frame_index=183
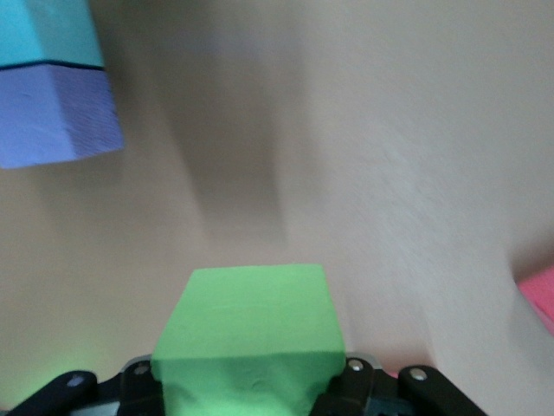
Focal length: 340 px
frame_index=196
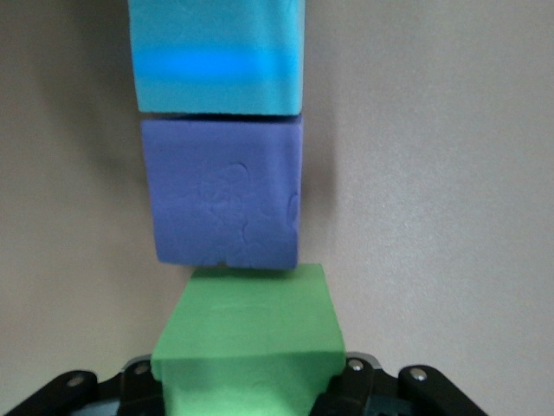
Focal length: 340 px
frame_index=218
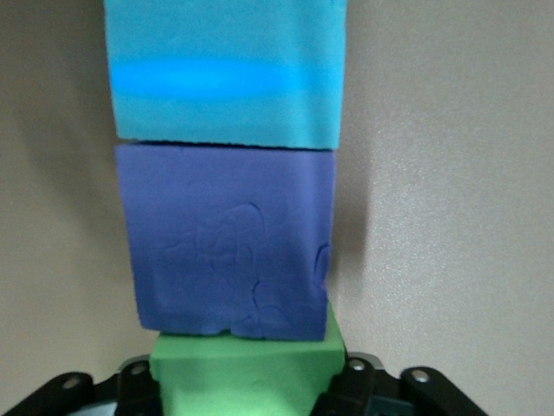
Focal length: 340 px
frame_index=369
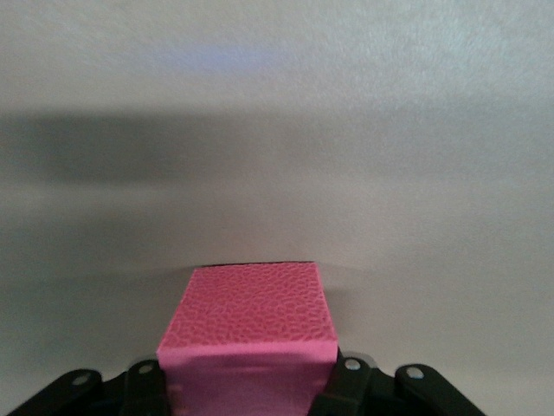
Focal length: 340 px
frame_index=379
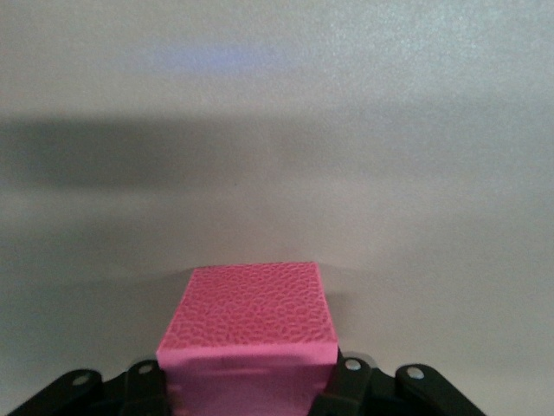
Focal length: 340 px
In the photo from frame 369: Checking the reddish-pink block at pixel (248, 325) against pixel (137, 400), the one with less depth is pixel (137, 400).
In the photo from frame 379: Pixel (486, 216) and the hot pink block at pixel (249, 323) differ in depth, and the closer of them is the hot pink block at pixel (249, 323).
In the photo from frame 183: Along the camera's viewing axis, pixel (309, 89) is 23.8 centimeters out.
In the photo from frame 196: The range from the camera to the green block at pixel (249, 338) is 10.8 centimeters.
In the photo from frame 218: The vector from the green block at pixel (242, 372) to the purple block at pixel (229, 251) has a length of 3.6 centimeters.
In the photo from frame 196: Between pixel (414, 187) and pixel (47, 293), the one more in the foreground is pixel (414, 187).
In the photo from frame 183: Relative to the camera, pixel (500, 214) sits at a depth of 24.8 centimeters.
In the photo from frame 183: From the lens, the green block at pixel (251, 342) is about 10.1 centimeters away.
